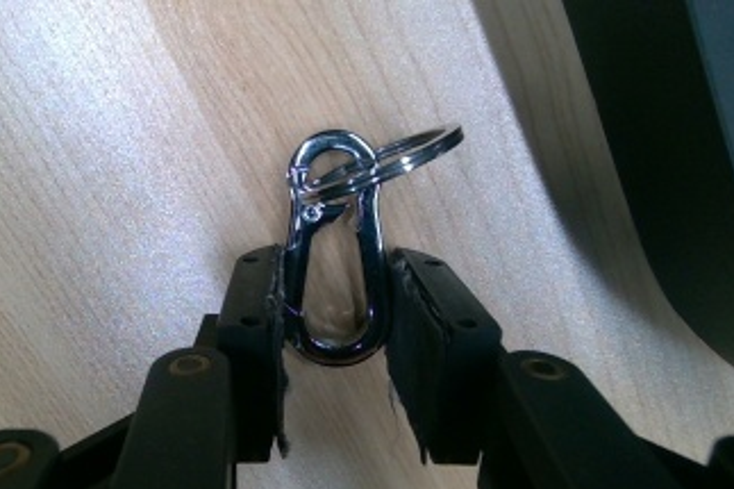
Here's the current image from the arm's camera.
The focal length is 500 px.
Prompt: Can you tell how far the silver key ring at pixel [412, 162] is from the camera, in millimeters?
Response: Approx. 95 mm.

